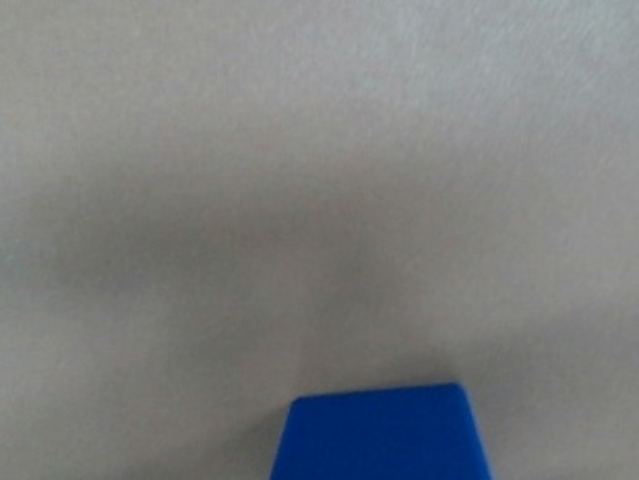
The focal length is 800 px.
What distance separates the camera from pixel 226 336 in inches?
7.96

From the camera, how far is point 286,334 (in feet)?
0.660

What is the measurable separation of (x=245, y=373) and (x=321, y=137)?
2.45 inches

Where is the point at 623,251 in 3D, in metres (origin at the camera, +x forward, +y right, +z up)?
(0.192, 0.075, -0.003)

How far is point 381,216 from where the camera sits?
195 mm

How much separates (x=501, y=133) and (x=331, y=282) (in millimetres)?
54

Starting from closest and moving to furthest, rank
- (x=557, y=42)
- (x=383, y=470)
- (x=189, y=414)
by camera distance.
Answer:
(x=383, y=470) < (x=557, y=42) < (x=189, y=414)

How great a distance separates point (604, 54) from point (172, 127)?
0.336 ft

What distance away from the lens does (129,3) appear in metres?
0.190

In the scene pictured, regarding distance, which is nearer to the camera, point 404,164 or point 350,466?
point 350,466

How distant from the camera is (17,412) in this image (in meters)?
0.209

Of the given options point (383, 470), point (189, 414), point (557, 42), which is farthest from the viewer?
point (189, 414)

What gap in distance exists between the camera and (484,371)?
0.655ft

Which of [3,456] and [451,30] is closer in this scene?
[451,30]

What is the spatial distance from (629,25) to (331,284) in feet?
0.304

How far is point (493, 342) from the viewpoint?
19.8cm

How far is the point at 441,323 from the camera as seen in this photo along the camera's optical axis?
0.198m

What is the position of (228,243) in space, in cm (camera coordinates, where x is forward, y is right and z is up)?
(19.8, -2.2, -0.1)

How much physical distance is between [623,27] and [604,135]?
0.081 feet

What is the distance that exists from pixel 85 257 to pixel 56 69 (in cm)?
4.4

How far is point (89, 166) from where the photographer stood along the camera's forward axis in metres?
0.197

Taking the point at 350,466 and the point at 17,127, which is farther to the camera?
the point at 17,127

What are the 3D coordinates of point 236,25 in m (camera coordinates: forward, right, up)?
(0.189, -0.018, 0.048)
